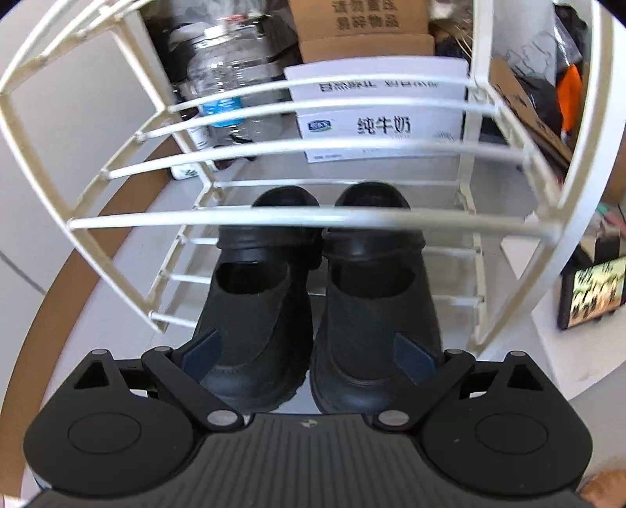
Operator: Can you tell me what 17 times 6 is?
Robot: 17 times 6 is 102.
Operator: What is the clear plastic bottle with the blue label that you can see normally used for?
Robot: A bottle like that is normally used for holding a drink such as water.
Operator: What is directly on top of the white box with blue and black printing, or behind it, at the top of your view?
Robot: A brown cardboard box is behind the white printed box.
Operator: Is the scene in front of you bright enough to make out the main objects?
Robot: Yes, the scene is well lit and the main objects are easy to make out.
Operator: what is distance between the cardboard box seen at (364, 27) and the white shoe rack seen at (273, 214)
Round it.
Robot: It's about 0.56 metres.
